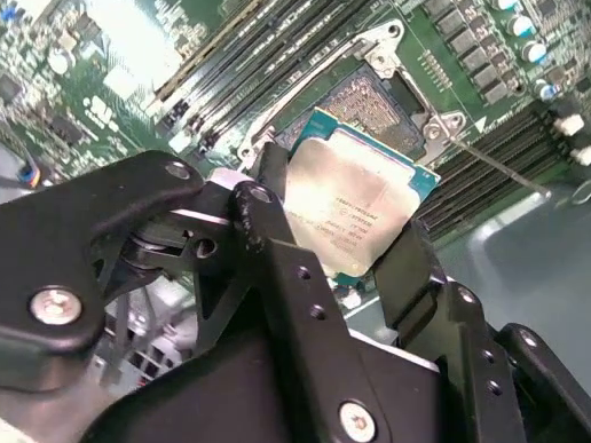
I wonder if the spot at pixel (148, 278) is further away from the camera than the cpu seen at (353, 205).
No.

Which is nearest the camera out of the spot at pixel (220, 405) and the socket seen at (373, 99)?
Going with the spot at pixel (220, 405).

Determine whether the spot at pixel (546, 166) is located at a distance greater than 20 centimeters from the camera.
Yes.

